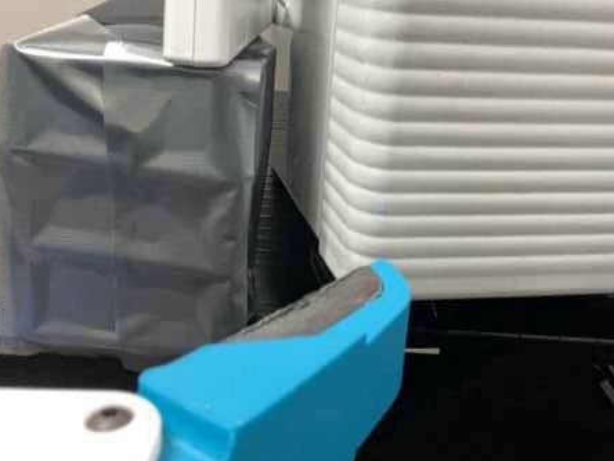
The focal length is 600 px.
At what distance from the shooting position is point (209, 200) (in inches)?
8.17

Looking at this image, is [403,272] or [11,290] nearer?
[403,272]

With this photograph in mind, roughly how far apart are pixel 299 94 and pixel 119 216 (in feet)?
0.312

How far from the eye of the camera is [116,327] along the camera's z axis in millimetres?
231

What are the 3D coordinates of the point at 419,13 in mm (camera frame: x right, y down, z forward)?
(31, -61, 166)

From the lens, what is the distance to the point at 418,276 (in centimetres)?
19.6

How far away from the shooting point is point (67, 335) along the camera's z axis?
0.765ft

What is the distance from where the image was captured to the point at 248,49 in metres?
0.213

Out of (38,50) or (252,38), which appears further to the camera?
(252,38)

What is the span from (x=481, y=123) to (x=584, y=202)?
0.045 m

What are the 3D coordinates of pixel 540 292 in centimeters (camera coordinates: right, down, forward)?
(7.8, 2.1, 20.6)

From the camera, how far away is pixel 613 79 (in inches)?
7.04

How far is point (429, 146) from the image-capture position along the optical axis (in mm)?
181

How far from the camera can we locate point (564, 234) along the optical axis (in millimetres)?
197

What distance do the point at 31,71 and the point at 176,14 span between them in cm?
5.2

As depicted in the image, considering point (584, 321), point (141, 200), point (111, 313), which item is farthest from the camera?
point (584, 321)

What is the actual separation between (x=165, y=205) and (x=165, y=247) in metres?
0.016

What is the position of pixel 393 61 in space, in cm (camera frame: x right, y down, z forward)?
(2.5, -4.9, 17.1)

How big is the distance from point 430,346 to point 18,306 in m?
0.169

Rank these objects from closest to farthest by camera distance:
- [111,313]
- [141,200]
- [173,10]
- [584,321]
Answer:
[173,10] < [141,200] < [111,313] < [584,321]

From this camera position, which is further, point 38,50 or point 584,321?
point 584,321

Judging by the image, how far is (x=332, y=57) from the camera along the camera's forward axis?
20.2cm

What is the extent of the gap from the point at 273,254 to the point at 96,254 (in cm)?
11.2
